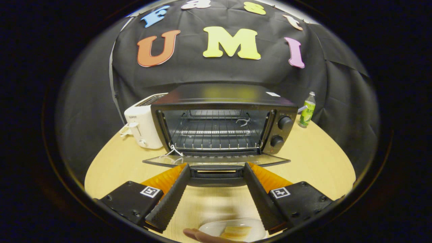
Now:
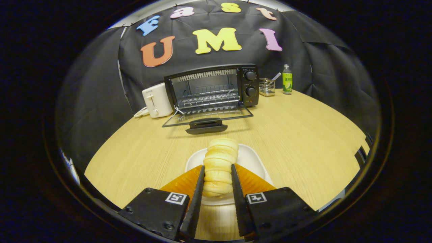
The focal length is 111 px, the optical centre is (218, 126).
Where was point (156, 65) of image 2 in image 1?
[151, 65]
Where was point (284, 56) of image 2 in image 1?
[303, 74]
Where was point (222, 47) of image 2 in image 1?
[237, 52]
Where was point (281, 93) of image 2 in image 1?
[298, 125]
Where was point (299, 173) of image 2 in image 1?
out of view
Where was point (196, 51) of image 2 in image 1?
[204, 53]
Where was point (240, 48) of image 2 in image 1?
[259, 57]
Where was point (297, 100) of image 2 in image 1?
[312, 138]
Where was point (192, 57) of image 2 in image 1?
[198, 60]
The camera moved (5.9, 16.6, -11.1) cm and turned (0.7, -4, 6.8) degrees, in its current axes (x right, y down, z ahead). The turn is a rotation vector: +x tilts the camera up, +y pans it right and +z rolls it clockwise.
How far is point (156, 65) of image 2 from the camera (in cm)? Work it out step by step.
In image 1: (151, 65)
Lens distortion: too large to triangulate
Depth by eye ~ 61.0 cm
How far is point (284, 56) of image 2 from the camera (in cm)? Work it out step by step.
In image 1: (303, 74)
Lens distortion: too large to triangulate
Depth by eye ~ 60.6 cm
